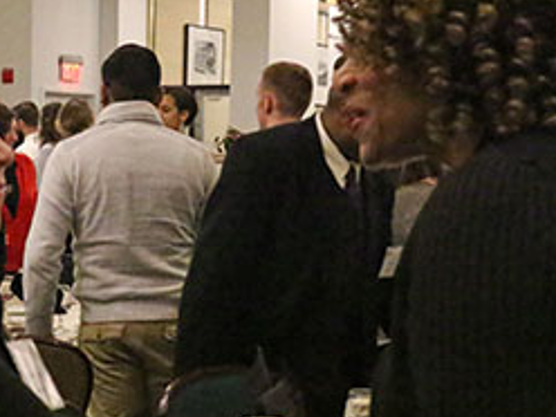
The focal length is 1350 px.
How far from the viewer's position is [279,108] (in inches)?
172

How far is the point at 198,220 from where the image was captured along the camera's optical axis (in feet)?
14.0

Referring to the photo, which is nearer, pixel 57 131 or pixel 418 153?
pixel 418 153

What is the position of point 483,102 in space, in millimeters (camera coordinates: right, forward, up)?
(196, 1316, 102)

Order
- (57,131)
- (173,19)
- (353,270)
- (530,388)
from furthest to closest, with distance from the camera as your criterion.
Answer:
(173,19)
(57,131)
(353,270)
(530,388)

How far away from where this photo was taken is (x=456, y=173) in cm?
129

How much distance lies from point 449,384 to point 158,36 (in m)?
13.8

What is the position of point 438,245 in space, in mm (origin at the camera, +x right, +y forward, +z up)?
(147, 1252, -34)

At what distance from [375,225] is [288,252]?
0.79 feet

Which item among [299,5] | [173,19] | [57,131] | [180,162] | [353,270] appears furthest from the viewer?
[173,19]

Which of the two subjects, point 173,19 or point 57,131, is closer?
point 57,131

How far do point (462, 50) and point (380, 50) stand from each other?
0.30 ft

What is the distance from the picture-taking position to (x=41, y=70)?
44.7 ft

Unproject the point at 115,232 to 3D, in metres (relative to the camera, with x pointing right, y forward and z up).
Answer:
(-0.50, 4.10, -0.07)

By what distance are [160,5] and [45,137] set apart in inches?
296

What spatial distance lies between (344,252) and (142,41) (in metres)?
11.5

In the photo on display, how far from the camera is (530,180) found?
1.24 meters

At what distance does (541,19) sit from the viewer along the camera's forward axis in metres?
1.32

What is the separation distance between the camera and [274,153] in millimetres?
3372

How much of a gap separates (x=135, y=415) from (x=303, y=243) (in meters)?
1.04

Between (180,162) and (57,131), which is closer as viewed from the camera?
(180,162)

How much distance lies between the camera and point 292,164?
3378mm

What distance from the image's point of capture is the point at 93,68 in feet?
47.3
